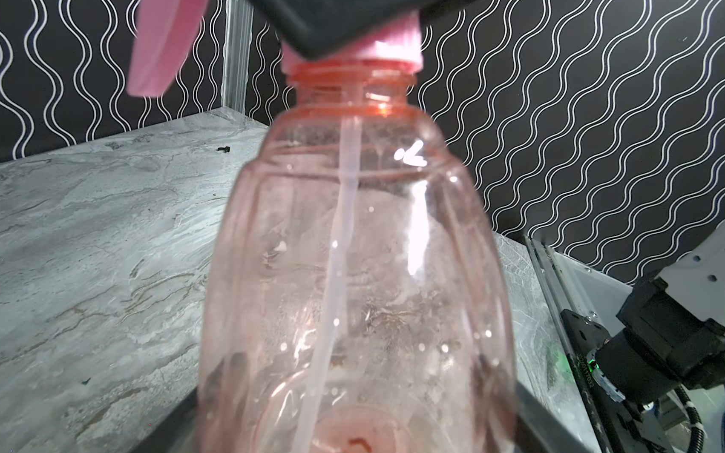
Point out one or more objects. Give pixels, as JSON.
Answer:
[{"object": "bottle", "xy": [359, 256]}]

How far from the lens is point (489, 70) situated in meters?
0.49

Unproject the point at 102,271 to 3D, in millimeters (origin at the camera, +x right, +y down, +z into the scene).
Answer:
(-235, 37, 261)

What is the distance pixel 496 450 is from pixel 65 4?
1.798 feet

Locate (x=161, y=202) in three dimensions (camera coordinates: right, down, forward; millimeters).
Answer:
(-243, -28, 345)

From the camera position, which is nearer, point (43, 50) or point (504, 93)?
point (43, 50)

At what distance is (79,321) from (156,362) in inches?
2.67

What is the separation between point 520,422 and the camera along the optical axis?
0.07 metres

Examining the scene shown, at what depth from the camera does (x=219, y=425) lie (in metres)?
0.07

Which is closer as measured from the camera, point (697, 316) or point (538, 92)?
point (697, 316)

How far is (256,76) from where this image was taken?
0.63m

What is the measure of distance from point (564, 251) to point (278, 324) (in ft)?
2.34

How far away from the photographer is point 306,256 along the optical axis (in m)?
0.07

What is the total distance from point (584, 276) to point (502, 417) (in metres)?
0.65

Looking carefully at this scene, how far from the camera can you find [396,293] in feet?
0.21

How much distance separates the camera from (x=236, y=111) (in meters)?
0.60

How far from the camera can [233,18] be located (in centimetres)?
56.3

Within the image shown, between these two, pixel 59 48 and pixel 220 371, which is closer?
pixel 220 371
